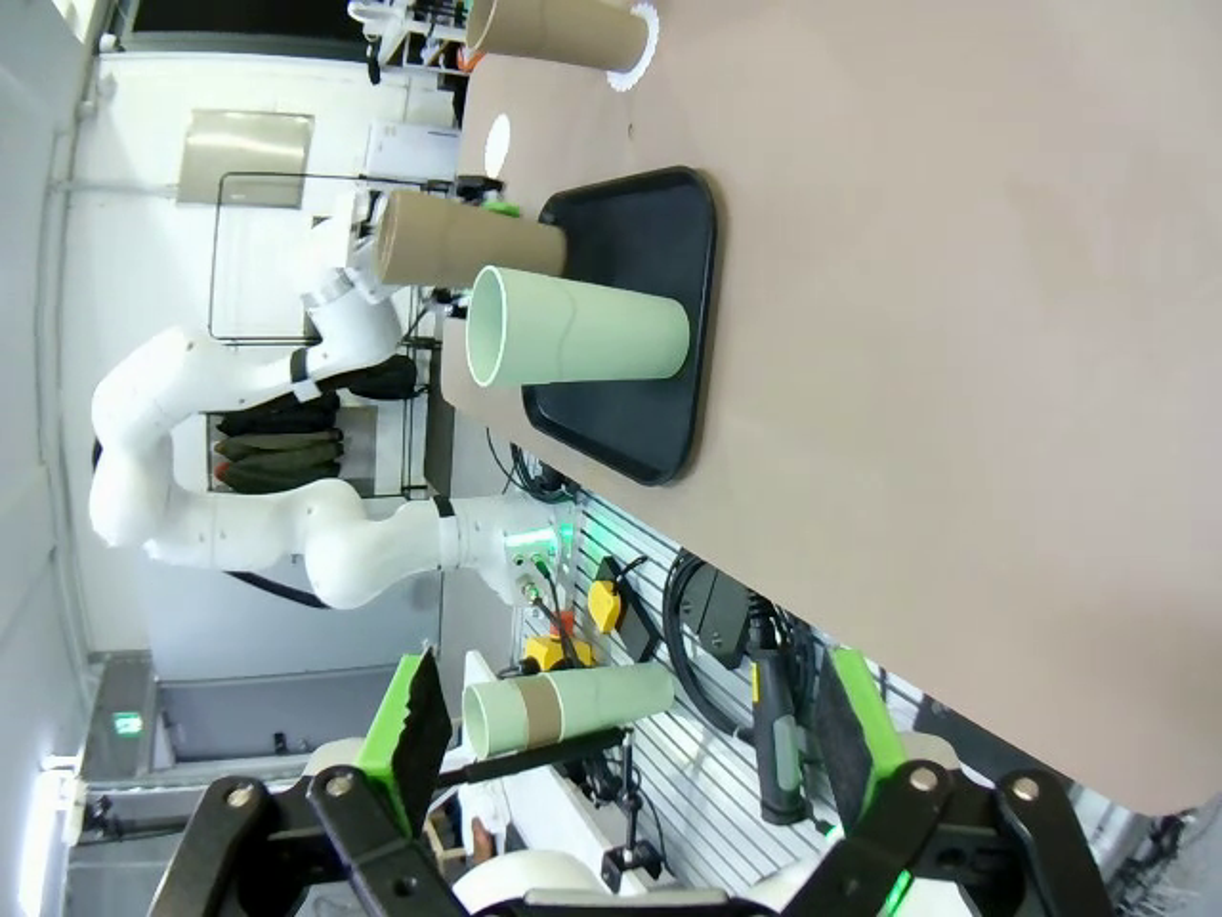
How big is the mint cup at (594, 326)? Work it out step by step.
True span ~ 17.3 cm
Edge pixels: (466, 326), (688, 326)
Span in pixels = 688 - 466 = 222 px
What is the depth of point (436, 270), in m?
0.588
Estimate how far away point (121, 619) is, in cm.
383.8
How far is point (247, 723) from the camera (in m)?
4.384
